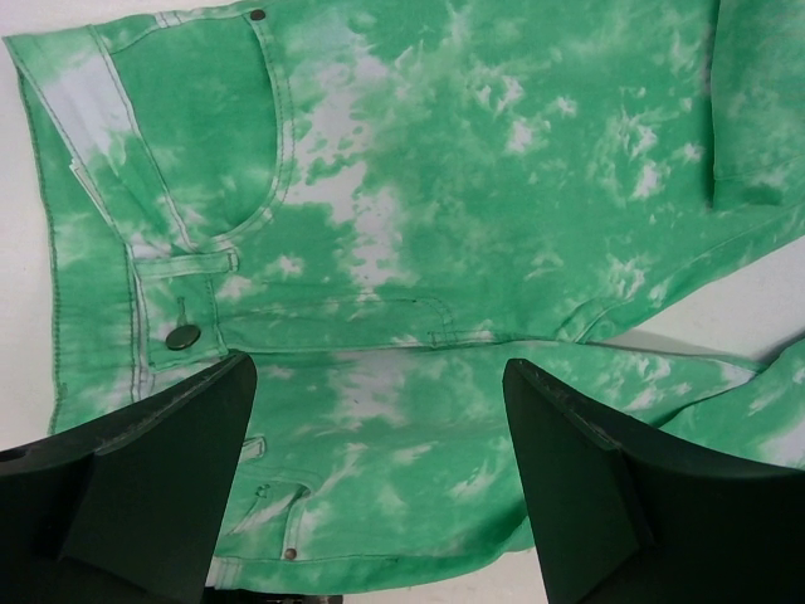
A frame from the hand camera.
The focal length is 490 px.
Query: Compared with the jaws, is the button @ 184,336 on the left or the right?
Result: It's left for the button @ 184,336.
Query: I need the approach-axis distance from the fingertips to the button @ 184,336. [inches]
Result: Around 3.1 inches to go.
